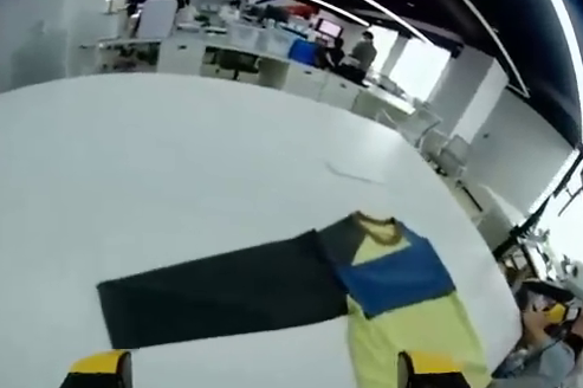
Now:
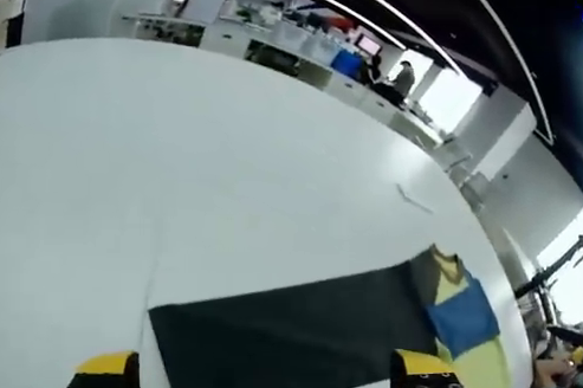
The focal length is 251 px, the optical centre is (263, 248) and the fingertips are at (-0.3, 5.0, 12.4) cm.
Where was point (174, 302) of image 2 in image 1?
[115, 278]
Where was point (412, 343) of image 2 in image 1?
[327, 301]
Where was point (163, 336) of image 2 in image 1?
[107, 306]
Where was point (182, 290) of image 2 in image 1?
[122, 266]
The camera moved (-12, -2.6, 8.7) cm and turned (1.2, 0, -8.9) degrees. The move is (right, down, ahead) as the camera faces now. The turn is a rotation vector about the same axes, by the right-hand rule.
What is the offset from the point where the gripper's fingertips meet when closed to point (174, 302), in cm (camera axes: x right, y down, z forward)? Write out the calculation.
In image 1: (115, 278)
Lens distortion: too large to triangulate
Estimated depth ≈ 17.9 cm
Right of the camera ≈ -6.7 cm
Down from the camera ≈ 4.1 cm
From the fingertips = (right, down, depth) - fingertips = (-6.7, 4.1, 17.9) - (-0.3, 5.0, 12.4) = (-6.4, -0.9, 5.5) cm
Between the fingers? no
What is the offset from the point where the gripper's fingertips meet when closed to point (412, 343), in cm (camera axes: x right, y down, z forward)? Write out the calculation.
In image 1: (327, 301)
Lens distortion: too large to triangulate
Estimated depth ≈ 24.7 cm
Right of the camera ≈ 17.9 cm
Down from the camera ≈ 11.4 cm
From the fingertips = (right, down, depth) - fingertips = (17.9, 11.4, 24.7) - (-0.3, 5.0, 12.4) = (18.2, 6.4, 12.3) cm
Between the fingers? no
